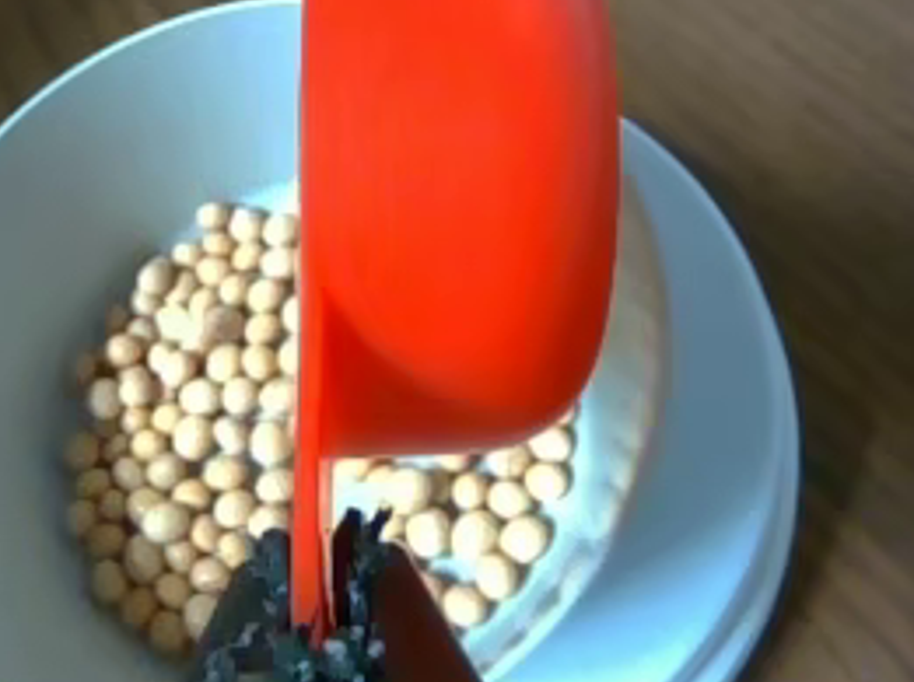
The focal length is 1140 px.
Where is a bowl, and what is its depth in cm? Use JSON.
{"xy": [148, 138], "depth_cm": 20.6}
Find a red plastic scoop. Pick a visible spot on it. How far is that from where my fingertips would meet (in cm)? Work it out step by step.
Where the fingertips would meet: pixel (288, 655), depth ~ 9.5 cm
Red plastic scoop: pixel (460, 103), depth ~ 9.8 cm
Ahead = object depth - fingertip depth = 9.8 - 9.5 = 0.3 cm
Right of the fingertips ~ 1.5 cm
Down from the fingertips ~ -4.7 cm
Distance = sqrt(ahead**2 + right**2 + down**2) = sqrt(0.3**2 + 1.5**2 + (-4.7)**2) = 4.9 cm
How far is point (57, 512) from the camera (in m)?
0.198
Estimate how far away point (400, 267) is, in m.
0.097
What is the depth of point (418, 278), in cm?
9.7
